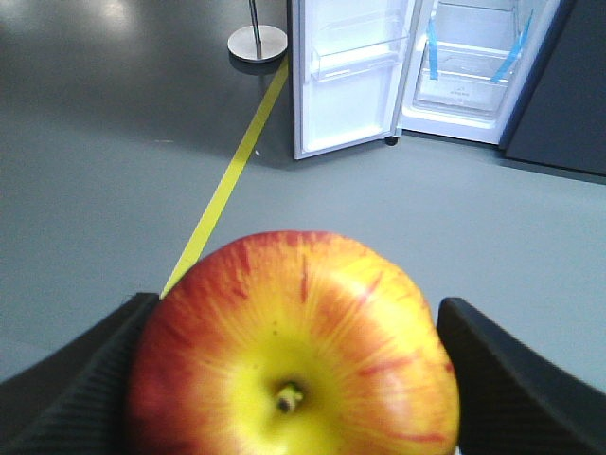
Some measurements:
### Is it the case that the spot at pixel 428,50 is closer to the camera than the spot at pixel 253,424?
no

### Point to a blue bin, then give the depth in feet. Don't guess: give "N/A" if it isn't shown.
N/A

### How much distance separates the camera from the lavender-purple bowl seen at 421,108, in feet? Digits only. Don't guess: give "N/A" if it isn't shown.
N/A

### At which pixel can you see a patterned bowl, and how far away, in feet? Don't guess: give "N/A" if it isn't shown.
N/A

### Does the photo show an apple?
yes

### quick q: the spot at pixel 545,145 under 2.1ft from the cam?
no

